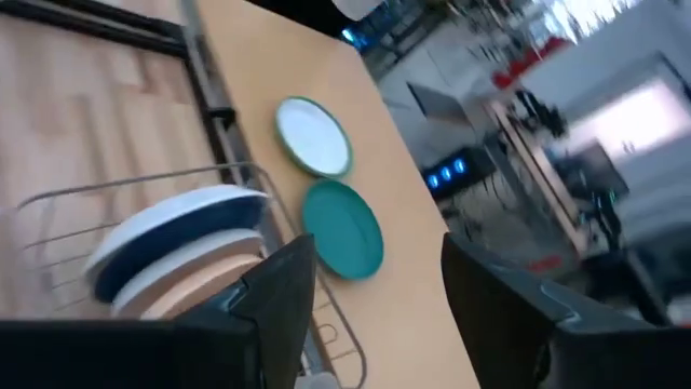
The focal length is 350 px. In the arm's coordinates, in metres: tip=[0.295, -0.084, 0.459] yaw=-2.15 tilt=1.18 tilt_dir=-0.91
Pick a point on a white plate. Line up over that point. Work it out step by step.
White plate: pixel (221, 244)
Where the gripper would land: below the picture
Offset right in the picture ≈ 0.030 m
Offset up in the picture ≈ 0.153 m
Picture right, in the arm's axes = (cos(yaw), sin(yaw)) = (cos(-2.15), sin(-2.15)) = (-0.547, -0.837)
Picture up, in the arm's axes = (-sin(yaw), cos(yaw)) = (0.837, -0.547)
Move = offset right × picture right + offset up × picture up = 0.030 × (-0.547, -0.837) + 0.153 × (0.837, -0.547) = (0.112, -0.109) m
New position = tip + move = (0.295, -0.084) + (0.112, -0.109) = (0.407, -0.193) m
Length of the move = √(0.112² + (-0.109)²) = 0.156 m
Already lined up (within 0.02 m)? 0.156 ≥ 0.02, so no
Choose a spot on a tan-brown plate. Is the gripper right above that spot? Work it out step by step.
Tan-brown plate: pixel (198, 287)
Where the gripper would land: below the picture
Offset right in the picture ≈ 0.024 m
Offset up in the picture ≈ 0.109 m
Picture right, in the arm's axes = (cos(yaw), sin(yaw)) = (cos(-2.15), sin(-2.15)) = (-0.547, -0.837)
Picture up, in the arm's axes = (-sin(yaw), cos(yaw)) = (0.837, -0.547)
Move = offset right × picture right + offset up × picture up = 0.024 × (-0.547, -0.837) + 0.109 × (0.837, -0.547) = (0.078, -0.080) m
New position = tip + move = (0.295, -0.084) + (0.078, -0.080) = (0.373, -0.164) m
Length of the move = √(0.078² + (-0.080)²) = 0.112 m
Lined up (within 0.02 m)? 0.112 ≥ 0.02, so no
